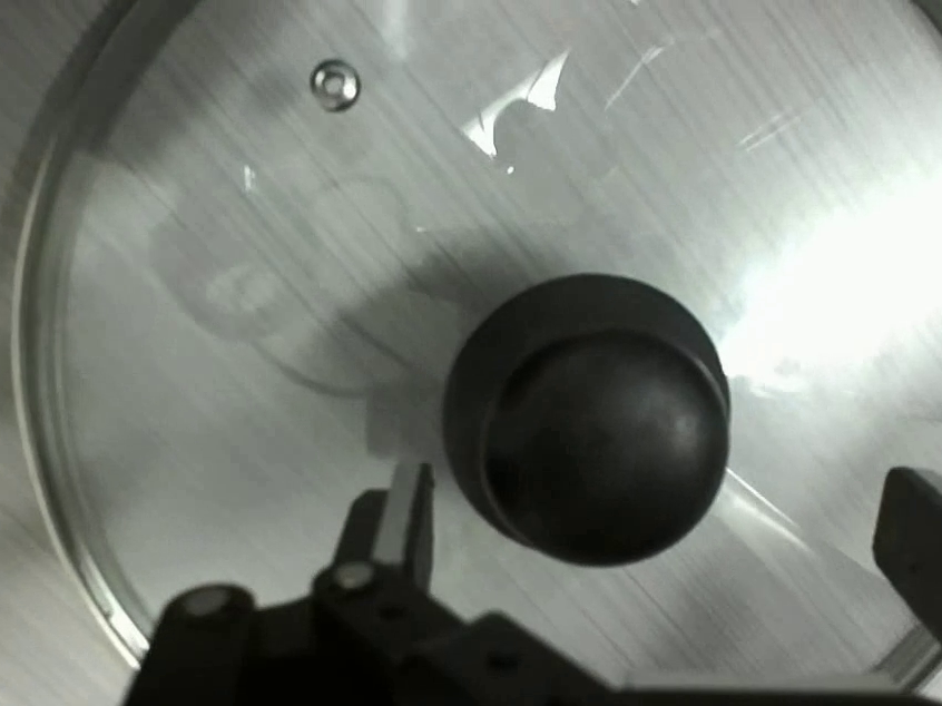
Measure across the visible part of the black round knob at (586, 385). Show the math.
Real span ≈ 5.9 cm
Endpoints: (586, 275), (586, 564)
Apparent span = 564 − 275 = 289 px
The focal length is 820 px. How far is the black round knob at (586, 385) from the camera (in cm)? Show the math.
Distance from the camera = focal length × real span / apparent span = 820 × 5.9 / 289 = 16.7 cm
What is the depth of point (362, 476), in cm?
20.9
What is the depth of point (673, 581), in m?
0.220
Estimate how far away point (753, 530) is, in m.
0.218
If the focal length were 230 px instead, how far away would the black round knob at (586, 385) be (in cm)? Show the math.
Distance from the camera = focal length × real span / apparent span = 230 × 5.9 / 289 = 4.7 cm
